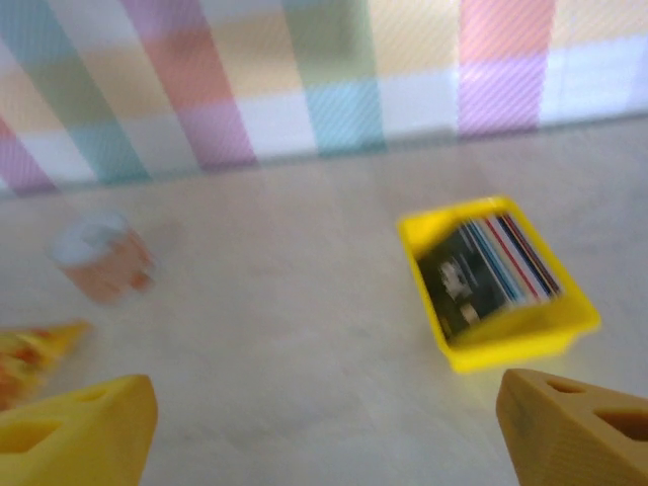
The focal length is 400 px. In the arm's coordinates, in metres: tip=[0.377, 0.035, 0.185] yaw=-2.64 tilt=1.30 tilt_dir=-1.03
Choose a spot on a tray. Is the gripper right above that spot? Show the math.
Tray: at (506, 349)
Going straight down, the gripper lands: below the image
Error right in the image ≈ 0.092 m
Error up in the image ≈ 0.095 m
Image right, in the arm's axes = (cos(yaw), sin(yaw)) = (cos(-2.64), sin(-2.64)) = (-0.877, -0.481)
Image up, in the arm's axes = (-sin(yaw), cos(yaw)) = (0.481, -0.877)
Move = error right × image right + error up × image up = 0.092 × (-0.877, -0.481) + 0.095 × (0.481, -0.877) = (-0.035, -0.128) m
Target = tip + move = (0.377, 0.035) + (-0.035, -0.128) = (0.342, -0.093) m
Length of the move = √((-0.035)² + (-0.128)²) = 0.133 m
Lined up (within 0.02 m)? 0.133 ≥ 0.02, so no
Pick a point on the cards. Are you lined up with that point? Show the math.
Cards: at (486, 268)
Going straight down, the gripper lands: below the image
Error right in the image ≈ 0.094 m
Error up in the image ≈ 0.149 m
Image right, in the arm's axes = (cos(yaw), sin(yaw)) = (cos(-2.64), sin(-2.64)) = (-0.877, -0.481)
Image up, in the arm's axes = (-sin(yaw), cos(yaw)) = (0.481, -0.877)
Move = error right × image right + error up × image up = 0.094 × (-0.877, -0.481) + 0.149 × (0.481, -0.877) = (-0.011, -0.176) m
Target = tip + move = (0.377, 0.035) + (-0.011, -0.176) = (0.366, -0.141) m
Length of the move = √((-0.011)² + (-0.176)²) = 0.176 m
Lined up (within 0.02 m)? 0.176 ≥ 0.02, so no
